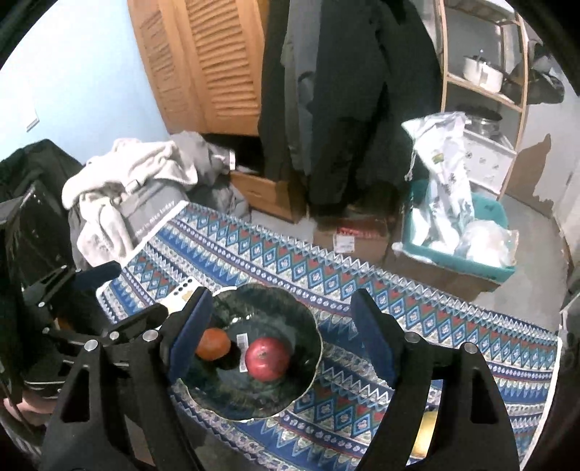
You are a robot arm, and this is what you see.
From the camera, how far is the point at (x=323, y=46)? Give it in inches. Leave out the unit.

14.3

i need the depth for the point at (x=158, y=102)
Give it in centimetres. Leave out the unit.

90.5

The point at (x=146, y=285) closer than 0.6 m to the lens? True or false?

true

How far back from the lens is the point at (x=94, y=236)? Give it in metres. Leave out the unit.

0.441

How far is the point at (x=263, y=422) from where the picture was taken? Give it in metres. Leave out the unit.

0.253

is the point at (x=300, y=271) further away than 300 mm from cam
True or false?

true

